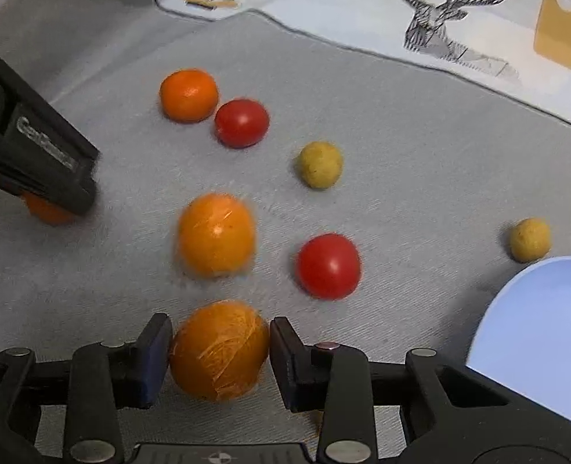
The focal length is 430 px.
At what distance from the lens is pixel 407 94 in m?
0.33

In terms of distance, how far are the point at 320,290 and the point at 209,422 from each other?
7.8cm

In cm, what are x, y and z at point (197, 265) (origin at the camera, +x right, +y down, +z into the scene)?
(-4.0, 1.6, 19.7)

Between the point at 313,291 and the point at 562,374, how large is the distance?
14.8cm

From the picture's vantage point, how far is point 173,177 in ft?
0.81

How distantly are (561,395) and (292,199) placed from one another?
7.47 inches

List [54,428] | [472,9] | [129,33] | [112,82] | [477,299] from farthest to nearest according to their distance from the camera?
[472,9]
[129,33]
[112,82]
[477,299]
[54,428]

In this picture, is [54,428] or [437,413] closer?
[437,413]

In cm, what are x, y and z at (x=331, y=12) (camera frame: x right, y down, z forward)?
(5.2, -21.9, 39.8)

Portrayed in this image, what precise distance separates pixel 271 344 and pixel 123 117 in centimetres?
21.5

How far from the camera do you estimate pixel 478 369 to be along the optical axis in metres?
0.18

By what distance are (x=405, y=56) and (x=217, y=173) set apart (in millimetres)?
226

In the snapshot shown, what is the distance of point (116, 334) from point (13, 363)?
0.372 ft

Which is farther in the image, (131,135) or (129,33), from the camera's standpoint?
(129,33)

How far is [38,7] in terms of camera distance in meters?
0.23

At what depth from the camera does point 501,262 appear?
0.24m

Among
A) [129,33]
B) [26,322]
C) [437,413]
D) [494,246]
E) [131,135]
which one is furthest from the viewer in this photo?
[129,33]

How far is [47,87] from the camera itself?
288 mm

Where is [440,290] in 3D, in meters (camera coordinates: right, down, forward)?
(0.084, 0.031, 0.223)

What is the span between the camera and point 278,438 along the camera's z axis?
168 millimetres

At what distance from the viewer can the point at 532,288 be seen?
0.21 m

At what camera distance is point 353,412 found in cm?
7.3
